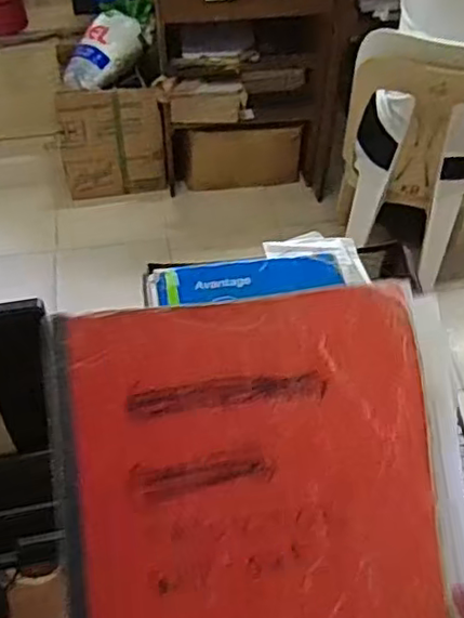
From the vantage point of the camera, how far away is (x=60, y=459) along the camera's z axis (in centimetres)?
38.4

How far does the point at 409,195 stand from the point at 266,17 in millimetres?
770

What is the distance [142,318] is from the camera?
1.325ft

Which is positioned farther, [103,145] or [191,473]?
[103,145]

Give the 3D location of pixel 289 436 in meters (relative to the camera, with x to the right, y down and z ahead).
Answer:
(0.036, 0.080, 0.397)

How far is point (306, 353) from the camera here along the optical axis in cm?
40.1

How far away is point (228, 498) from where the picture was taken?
0.395 m

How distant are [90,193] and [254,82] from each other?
0.730 meters

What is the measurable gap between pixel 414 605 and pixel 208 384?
0.177 metres

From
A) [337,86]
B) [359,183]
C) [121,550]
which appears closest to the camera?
[121,550]

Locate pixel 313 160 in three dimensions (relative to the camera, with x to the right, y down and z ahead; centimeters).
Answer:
(29.4, -53.1, 244.3)

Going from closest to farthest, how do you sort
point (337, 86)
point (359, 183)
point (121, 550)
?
point (121, 550)
point (359, 183)
point (337, 86)

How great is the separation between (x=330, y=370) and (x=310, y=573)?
0.406 ft

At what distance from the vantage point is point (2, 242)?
2387mm

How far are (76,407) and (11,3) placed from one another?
7.834 ft

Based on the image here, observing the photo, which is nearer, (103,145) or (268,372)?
(268,372)

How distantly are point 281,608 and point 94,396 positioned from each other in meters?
0.174

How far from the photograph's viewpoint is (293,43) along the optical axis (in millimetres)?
2192

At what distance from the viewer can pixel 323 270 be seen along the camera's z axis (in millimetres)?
585

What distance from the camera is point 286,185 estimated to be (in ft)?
8.455

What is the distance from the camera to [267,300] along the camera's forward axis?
0.408 meters

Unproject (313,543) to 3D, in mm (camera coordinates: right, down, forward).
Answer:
(50, 143, 380)

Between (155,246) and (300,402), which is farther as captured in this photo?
(155,246)
